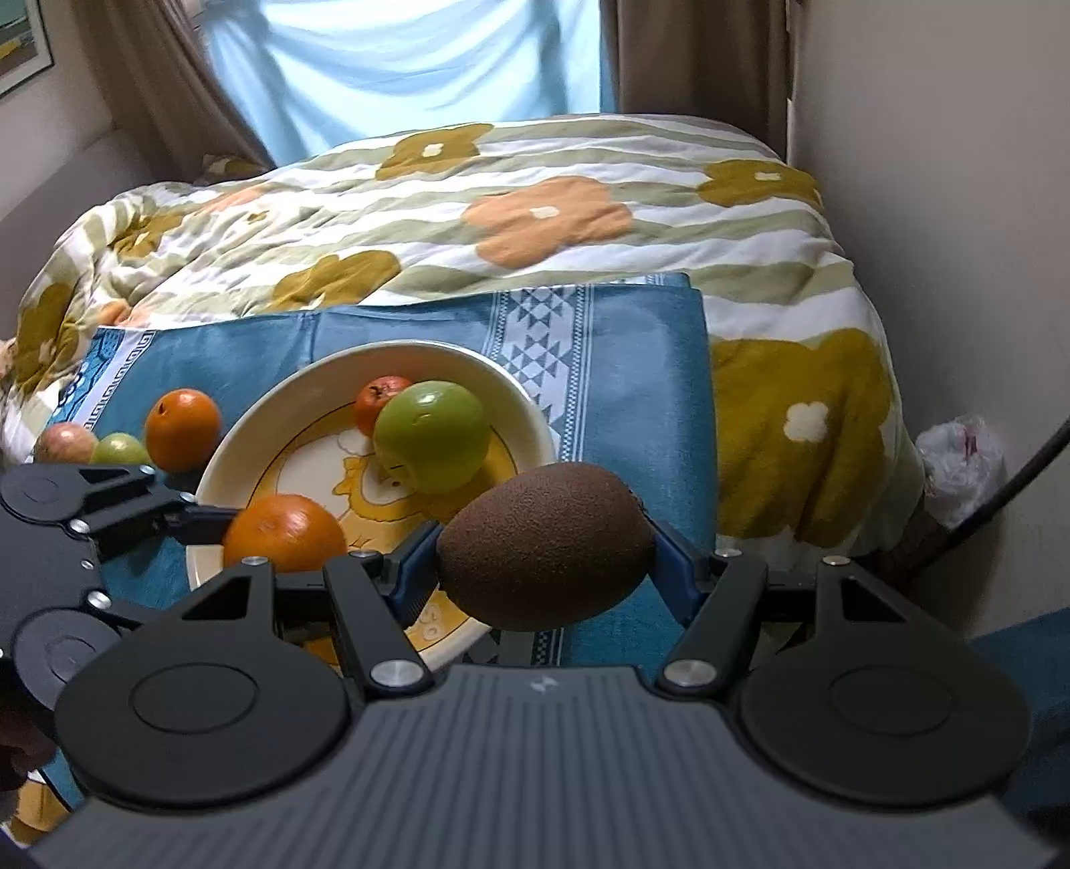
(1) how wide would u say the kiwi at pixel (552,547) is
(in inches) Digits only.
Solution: 2.2
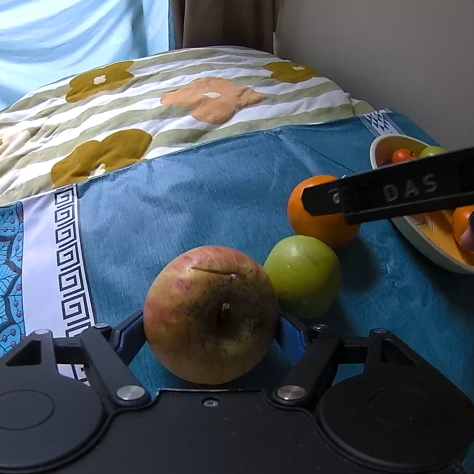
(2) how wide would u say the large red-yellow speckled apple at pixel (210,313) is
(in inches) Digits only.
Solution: 2.4
